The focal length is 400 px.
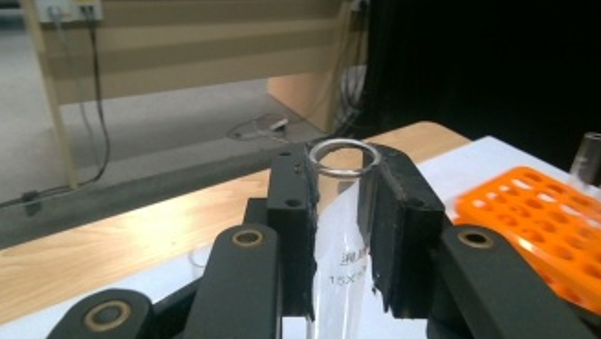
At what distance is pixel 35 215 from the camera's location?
51.56 inches

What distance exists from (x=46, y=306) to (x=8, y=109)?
2116mm

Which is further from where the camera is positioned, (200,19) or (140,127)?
(140,127)

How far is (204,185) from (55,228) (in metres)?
0.512

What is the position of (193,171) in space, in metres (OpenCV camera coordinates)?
(-0.434, 0.008, 1.608)

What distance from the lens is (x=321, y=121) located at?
6.440 ft

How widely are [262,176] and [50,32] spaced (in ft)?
3.583

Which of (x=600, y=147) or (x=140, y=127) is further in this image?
(x=140, y=127)

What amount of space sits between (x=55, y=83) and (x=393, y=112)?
45.94 inches

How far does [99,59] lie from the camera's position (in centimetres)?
129.9

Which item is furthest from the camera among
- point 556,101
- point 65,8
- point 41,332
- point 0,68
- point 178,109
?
point 0,68

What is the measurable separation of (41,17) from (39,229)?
65.4cm

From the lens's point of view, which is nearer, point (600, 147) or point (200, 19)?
point (600, 147)

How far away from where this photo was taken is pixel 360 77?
1.777m

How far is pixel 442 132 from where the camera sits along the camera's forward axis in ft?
2.017

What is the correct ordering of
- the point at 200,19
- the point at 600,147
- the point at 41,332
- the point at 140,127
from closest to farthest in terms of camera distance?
the point at 41,332
the point at 600,147
the point at 200,19
the point at 140,127

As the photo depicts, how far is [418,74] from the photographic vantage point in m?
1.423

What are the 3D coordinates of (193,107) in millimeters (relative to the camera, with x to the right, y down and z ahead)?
(-572, -332, 2121)

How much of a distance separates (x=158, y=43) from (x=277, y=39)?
479 mm

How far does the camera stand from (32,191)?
1.429m

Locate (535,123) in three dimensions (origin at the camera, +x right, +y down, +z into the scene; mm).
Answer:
(657, -128, 1111)

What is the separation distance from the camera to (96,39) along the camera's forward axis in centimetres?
126.6

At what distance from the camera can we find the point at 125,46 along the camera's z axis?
1324 mm
